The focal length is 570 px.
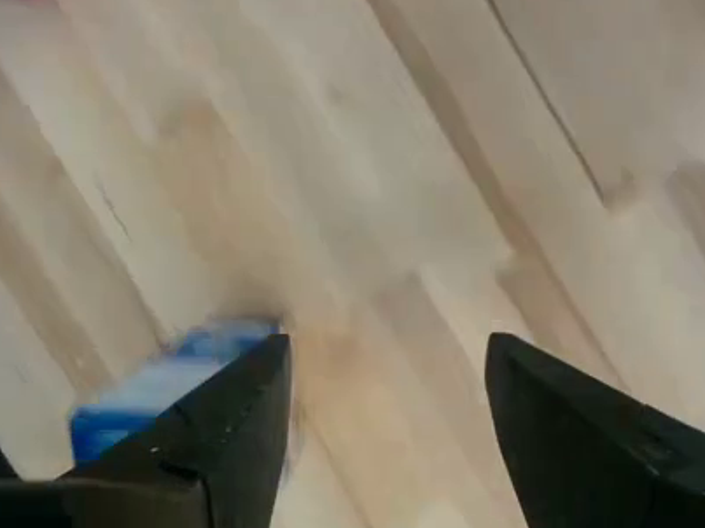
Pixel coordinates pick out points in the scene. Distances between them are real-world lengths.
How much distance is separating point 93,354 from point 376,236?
176 mm

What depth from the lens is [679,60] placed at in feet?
0.78

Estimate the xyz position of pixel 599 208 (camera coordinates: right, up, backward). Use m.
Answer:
(0.110, 0.025, -0.253)

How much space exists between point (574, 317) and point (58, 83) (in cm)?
28.3

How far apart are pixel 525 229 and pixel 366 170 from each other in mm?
79

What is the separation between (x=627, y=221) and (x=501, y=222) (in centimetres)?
5.4

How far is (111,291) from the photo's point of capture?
1.015 ft

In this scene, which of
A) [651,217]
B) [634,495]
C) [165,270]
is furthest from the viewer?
[165,270]

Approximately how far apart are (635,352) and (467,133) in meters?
0.13

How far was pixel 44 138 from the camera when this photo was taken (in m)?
0.30

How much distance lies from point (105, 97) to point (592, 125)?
0.23 meters

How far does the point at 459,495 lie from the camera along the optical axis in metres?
0.29

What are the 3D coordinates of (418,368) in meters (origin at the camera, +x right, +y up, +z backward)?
(0.033, -0.052, -0.283)

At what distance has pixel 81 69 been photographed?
289 mm

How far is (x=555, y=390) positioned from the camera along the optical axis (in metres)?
0.08

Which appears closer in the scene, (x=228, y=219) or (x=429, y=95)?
(x=429, y=95)

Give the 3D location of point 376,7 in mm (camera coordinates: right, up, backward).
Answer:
(11, 116, -256)

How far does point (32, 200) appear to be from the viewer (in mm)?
308

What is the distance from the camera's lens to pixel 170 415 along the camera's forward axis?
7.2cm

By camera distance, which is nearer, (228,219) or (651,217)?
(651,217)

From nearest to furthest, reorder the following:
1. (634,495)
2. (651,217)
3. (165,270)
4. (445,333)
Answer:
(634,495)
(651,217)
(445,333)
(165,270)

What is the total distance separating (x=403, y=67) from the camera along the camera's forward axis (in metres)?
0.26

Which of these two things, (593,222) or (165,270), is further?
(165,270)
